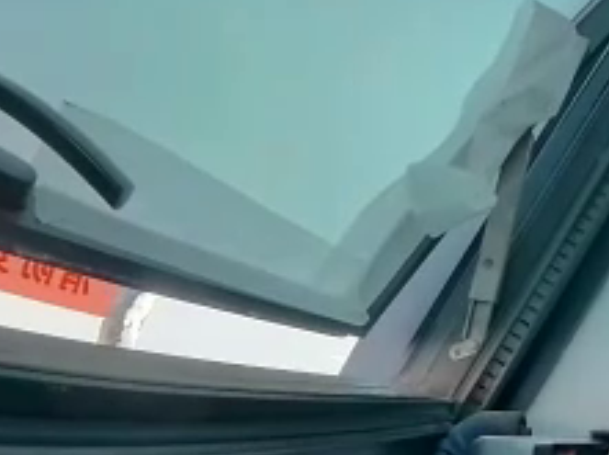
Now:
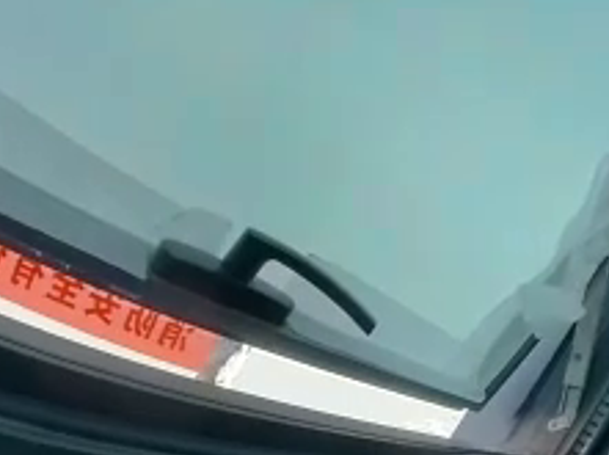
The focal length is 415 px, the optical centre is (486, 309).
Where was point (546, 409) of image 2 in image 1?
[449, 332]
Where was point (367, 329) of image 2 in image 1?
[111, 198]
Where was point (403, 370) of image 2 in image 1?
[251, 286]
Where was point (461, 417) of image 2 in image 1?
[349, 350]
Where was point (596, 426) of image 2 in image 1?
[511, 351]
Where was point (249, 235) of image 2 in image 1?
out of view
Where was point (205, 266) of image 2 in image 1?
out of view
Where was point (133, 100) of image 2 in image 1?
out of view
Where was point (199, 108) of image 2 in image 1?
out of view
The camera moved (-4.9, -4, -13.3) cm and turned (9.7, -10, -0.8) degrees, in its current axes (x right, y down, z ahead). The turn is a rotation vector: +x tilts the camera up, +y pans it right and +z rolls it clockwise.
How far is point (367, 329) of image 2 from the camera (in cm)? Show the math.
In image 1: (111, 198)
Lens distortion: too large to triangulate
Depth: about 32.3 cm
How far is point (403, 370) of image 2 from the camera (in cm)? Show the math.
In image 1: (251, 286)
Lens distortion: too large to triangulate
Depth: about 48.0 cm
